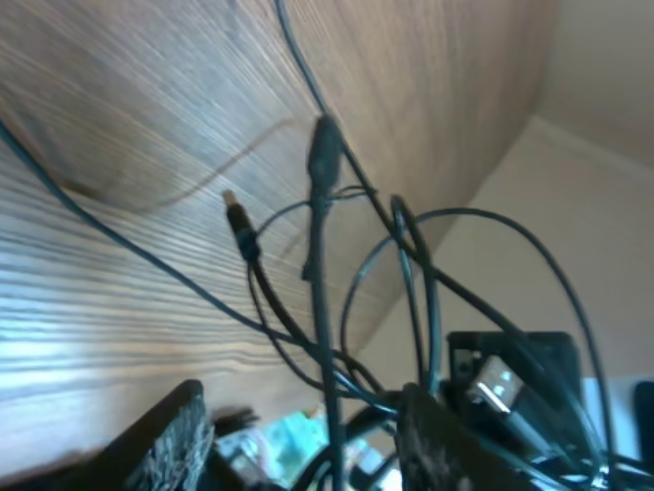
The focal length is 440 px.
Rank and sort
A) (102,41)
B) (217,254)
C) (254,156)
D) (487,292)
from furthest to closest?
(487,292), (217,254), (254,156), (102,41)

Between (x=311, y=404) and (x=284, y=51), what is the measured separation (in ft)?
2.580

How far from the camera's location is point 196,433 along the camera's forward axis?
0.088 m

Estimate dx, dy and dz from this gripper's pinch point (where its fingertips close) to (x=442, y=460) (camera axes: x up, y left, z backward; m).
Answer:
(0.001, -0.023, 0.026)

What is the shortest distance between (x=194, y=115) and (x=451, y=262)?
0.804m

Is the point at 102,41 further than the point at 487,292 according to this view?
No

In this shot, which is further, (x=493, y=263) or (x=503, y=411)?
(x=493, y=263)

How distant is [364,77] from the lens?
14.18 inches

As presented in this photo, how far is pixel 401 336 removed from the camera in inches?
38.09

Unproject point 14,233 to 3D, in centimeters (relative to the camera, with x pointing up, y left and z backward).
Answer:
(0.5, 14.9, -20.2)

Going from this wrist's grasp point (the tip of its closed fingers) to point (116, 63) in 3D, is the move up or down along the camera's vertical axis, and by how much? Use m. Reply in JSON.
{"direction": "up", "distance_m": 0.116}

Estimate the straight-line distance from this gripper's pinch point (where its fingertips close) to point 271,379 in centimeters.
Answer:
56.0

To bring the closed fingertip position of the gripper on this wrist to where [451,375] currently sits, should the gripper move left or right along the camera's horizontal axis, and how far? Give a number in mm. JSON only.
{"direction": "right", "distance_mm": 74}

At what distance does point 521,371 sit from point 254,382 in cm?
40.9

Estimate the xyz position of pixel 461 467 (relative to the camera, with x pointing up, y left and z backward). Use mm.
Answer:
(-31, -19, -62)

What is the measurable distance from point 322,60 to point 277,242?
0.538 ft

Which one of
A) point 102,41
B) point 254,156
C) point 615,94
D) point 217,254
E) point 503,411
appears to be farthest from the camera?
point 615,94

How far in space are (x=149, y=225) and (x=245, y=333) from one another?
0.225 meters

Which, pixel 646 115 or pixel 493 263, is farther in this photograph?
pixel 493 263

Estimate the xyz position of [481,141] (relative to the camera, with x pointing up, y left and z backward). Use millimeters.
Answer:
(172, -254, -739)

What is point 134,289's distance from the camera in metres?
0.290

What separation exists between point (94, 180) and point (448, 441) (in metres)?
0.214

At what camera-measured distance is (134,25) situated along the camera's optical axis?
0.191 m

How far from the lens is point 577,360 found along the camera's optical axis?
0.219 m

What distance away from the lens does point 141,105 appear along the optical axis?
21.6 cm

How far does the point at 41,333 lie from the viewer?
9.79 inches

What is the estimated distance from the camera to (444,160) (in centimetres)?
64.8
